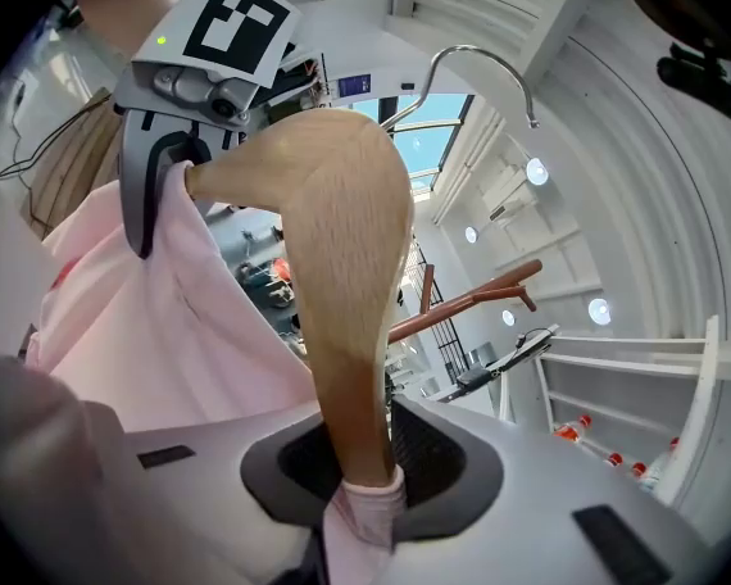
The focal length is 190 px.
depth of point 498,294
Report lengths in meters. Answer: 0.298m
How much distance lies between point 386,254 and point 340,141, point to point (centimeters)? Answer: 5.0cm
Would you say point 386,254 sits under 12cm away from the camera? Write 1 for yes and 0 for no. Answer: 1
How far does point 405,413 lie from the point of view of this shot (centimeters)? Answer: 8.0cm
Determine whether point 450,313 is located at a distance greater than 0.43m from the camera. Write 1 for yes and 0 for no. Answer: 0
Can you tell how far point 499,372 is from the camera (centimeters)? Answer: 50.4cm
